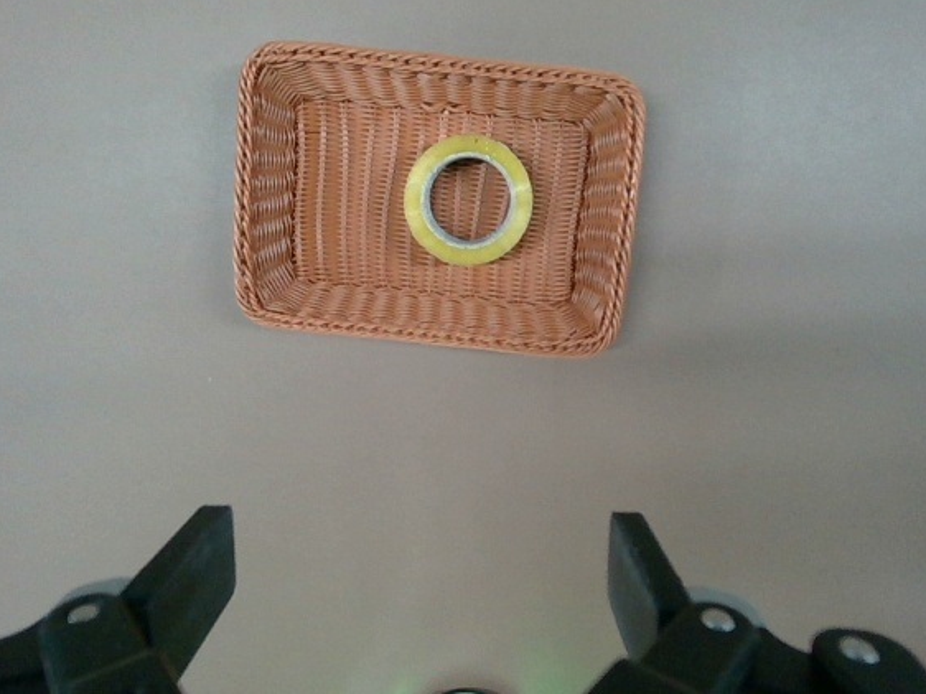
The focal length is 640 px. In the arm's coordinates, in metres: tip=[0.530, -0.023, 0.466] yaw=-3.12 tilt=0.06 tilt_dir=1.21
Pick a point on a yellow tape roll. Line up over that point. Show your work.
Yellow tape roll: at (452, 249)
Where the gripper would land: (463, 302)
Offset right in the image ≈ -0.008 m
Offset up in the image ≈ 0.054 m
Image right, in the arm's axes = (cos(yaw), sin(yaw)) = (cos(-3.12), sin(-3.12)) = (-1.000, -0.022)
Image up, in the arm's axes = (-sin(yaw), cos(yaw)) = (0.022, -1.000)
Move = offset right × image right + offset up × image up = -0.008 × (-1.000, -0.022) + 0.054 × (0.022, -1.000) = (0.009, -0.054) m
New position = tip + move = (0.530, -0.023) + (0.009, -0.054) = (0.539, -0.077) m
Distance to move = √(0.009² + (-0.054)²) = 0.055 m
Lined up already (within 0.02 m)? 0.055 ≥ 0.02, so no
